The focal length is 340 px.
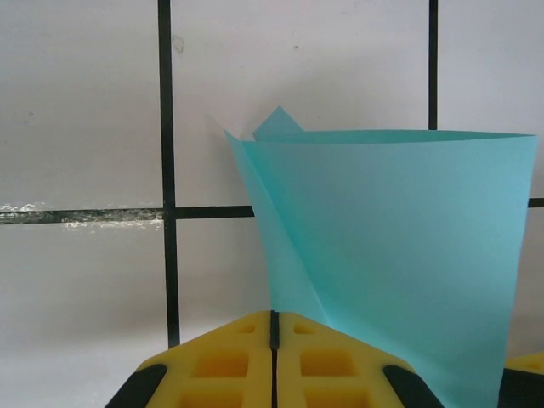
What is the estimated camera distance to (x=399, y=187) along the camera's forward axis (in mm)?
114

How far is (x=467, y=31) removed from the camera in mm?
132

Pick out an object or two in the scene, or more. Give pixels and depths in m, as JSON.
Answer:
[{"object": "paper plane", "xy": [399, 256], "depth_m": 0.119}]

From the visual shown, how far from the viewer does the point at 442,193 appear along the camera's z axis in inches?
4.54

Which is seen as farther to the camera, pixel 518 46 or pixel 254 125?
pixel 518 46

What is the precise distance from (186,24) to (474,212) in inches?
4.64

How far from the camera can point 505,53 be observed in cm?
13.6

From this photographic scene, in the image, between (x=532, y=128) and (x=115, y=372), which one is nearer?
(x=115, y=372)

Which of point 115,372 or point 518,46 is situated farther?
point 518,46

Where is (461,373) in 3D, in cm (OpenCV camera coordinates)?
(7.2, 6.3, 12.5)

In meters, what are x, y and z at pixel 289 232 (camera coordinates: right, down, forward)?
(0.007, 0.009, 0.119)

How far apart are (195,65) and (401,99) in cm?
7.7

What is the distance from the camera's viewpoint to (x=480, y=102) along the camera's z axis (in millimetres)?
135

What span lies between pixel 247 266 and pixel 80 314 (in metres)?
0.057

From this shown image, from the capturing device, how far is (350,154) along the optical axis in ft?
0.370

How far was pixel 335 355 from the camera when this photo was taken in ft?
0.232

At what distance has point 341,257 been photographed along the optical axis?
120 millimetres

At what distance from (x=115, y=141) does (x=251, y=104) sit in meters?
0.047
